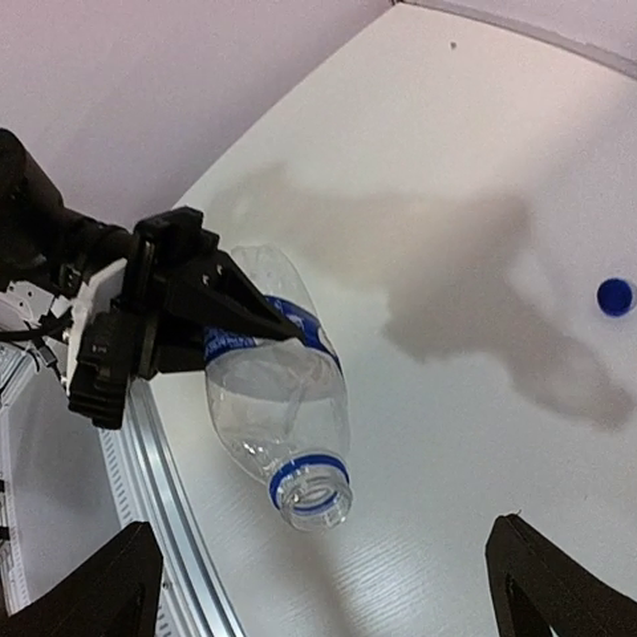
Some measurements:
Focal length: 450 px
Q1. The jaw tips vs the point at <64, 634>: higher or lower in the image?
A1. higher

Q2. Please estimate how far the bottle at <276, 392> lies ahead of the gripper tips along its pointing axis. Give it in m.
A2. 0.103 m

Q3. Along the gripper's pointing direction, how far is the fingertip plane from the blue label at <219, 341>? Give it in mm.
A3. 140 mm

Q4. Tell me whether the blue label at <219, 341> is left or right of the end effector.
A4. left

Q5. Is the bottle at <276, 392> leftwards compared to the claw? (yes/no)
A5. yes

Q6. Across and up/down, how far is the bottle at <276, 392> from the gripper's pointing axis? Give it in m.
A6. left by 0.019 m; down by 0.026 m

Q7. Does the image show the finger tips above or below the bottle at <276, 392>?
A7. below

